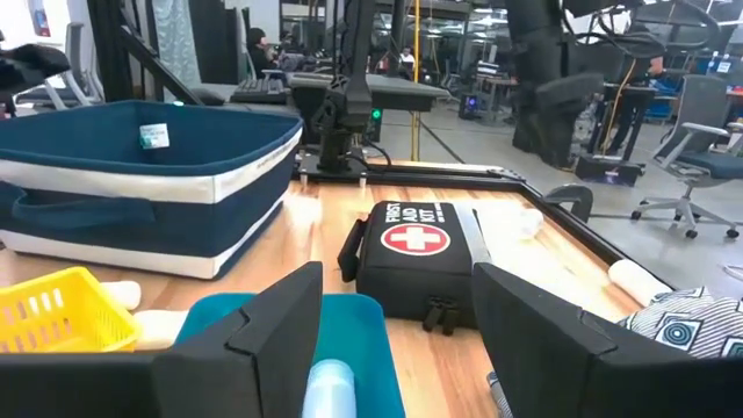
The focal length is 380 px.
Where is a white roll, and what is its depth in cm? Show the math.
Pixel: (630, 276)
Opposite edges: (629, 294), (646, 271)
Apparent size = √((646 − 629)² + (294 − 271)²) = 29 px
Actual size ≈ 3.3 cm
Distance from the camera = focal length × actual size ÷ apparent size = 380 × 3.3 ÷ 29 = 43.2 cm
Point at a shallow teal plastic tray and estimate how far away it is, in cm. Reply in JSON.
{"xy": [352, 340], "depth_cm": 27.6}
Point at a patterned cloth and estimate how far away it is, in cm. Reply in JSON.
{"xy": [690, 319], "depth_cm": 20.2}
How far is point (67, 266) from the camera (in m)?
0.383
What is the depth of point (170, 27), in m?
3.570
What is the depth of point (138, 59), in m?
0.592
